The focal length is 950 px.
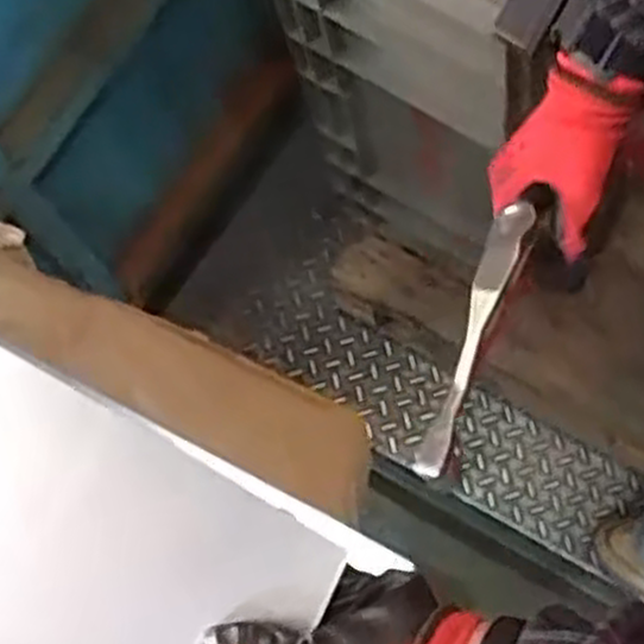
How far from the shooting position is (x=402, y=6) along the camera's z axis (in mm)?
820

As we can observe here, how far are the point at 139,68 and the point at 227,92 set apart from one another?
18.9 cm

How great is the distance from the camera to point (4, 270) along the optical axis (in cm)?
100.3

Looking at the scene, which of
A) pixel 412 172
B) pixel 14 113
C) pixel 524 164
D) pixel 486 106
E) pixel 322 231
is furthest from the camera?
pixel 322 231

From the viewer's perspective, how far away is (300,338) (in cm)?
140.1

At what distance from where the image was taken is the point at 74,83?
4.560ft

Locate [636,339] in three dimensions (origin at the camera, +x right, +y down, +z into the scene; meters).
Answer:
(0.399, 0.021, 1.172)

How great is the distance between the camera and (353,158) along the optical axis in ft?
3.750

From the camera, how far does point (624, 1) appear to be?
48.1 cm

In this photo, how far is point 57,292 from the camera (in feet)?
3.271

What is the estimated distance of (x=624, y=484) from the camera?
4.045 ft

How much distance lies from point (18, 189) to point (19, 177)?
18 millimetres

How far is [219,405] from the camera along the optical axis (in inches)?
37.43

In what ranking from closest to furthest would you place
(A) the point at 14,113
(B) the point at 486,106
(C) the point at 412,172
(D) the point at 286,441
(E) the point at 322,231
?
(B) the point at 486,106 → (D) the point at 286,441 → (C) the point at 412,172 → (A) the point at 14,113 → (E) the point at 322,231

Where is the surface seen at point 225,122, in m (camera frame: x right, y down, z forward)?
(-0.156, -0.329, 1.653)

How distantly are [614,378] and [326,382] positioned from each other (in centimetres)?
41.8

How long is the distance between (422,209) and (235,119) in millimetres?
627

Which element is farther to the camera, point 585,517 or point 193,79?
point 193,79

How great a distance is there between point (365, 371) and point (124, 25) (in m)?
0.582

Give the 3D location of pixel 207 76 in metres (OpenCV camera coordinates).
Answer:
(-0.176, -0.384, 1.577)

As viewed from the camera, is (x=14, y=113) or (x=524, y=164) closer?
(x=524, y=164)

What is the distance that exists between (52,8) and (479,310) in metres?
1.055

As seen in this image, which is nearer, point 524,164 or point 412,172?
point 524,164
